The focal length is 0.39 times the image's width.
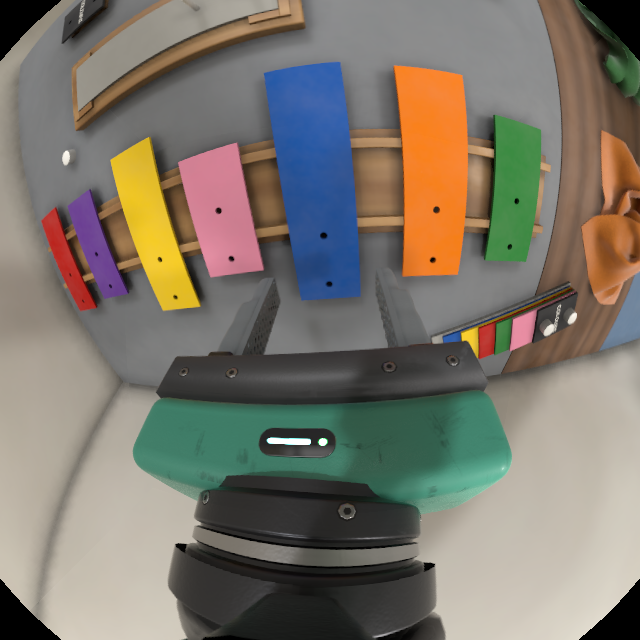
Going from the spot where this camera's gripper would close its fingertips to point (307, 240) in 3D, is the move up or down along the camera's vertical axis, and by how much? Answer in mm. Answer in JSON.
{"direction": "up", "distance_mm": 41}

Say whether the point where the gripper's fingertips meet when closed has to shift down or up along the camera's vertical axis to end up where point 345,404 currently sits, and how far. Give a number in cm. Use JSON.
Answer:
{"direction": "down", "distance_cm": 4.6}

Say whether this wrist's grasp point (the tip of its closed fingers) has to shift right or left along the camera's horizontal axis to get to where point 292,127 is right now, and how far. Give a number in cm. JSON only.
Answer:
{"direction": "left", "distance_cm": 2.4}

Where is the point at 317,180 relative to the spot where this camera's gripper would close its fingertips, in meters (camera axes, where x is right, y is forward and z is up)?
(-0.006, 0.001, 0.080)

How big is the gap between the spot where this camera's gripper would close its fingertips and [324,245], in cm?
5.0

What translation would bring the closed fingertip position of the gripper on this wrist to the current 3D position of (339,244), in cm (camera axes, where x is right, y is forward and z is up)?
(1.2, 3.1, 3.8)

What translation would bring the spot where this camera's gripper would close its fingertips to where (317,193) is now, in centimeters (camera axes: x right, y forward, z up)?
(-0.6, 0.7, 7.2)

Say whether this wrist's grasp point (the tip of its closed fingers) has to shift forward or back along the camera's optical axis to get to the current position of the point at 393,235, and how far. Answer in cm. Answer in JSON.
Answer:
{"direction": "forward", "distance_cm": 3.8}

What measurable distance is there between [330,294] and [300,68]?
0.193 m

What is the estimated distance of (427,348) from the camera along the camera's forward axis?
0.075 metres

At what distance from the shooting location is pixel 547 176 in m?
0.140

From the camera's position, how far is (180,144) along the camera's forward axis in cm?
15.3

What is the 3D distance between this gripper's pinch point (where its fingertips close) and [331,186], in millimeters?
77

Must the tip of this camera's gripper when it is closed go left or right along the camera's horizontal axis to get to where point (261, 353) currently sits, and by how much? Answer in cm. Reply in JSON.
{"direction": "left", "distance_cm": 3.4}

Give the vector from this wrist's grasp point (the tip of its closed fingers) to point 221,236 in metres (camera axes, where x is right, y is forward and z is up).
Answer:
(-0.088, 0.030, 0.048)

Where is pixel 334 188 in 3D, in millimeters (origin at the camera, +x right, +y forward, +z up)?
(11, 167, 98)

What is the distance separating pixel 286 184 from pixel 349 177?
4.7cm

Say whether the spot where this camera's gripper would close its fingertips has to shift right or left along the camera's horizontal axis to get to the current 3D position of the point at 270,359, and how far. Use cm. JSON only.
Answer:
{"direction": "left", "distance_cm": 2.0}

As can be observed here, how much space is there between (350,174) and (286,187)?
0.160ft

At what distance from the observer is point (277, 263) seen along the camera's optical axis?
22.3 centimetres
